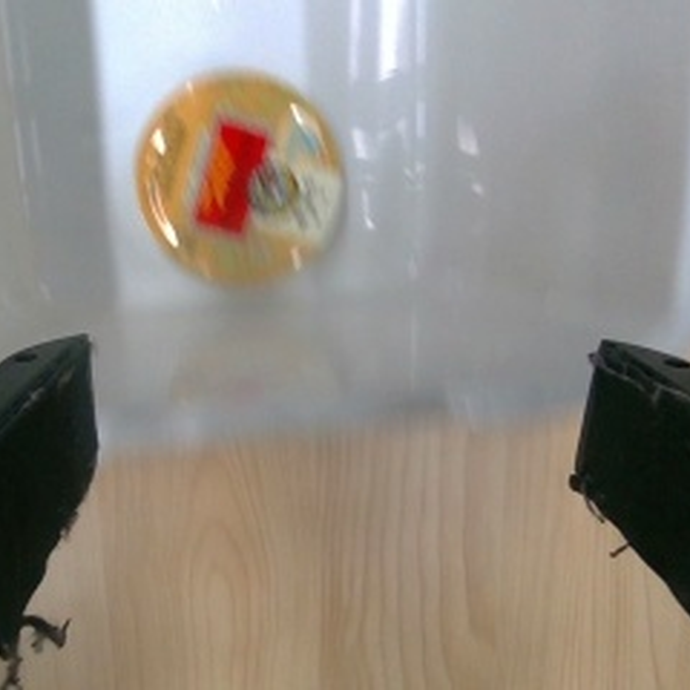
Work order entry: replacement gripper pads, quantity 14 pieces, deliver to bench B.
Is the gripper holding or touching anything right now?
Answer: No, its fingers are apart and nothing is held between them.
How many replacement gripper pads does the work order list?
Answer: 14 pieces
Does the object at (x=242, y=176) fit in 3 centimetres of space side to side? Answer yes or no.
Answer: no
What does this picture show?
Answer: A shiny round gold-coloured object with a red patch sits in a clear plastic container on a wooden surface, with two dark gripper fingers at the sides.
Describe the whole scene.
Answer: The view looks down on a light wood-grain surface with a translucent plastic container on it. Inside the container is a round, glossy, gold-coloured item with red and white markings, slightly blurred. Two worn black gripper fingers reach in from the left and right edges.
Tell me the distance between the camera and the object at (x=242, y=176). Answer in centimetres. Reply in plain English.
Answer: 22.7 centimetres, roughly.
